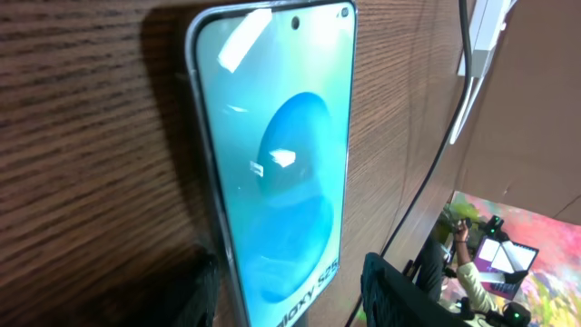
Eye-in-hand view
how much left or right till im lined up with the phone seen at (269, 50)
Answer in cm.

left by 0.5 cm

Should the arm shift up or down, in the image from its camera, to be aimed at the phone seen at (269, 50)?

up

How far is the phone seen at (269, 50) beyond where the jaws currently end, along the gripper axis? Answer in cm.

0.9 cm

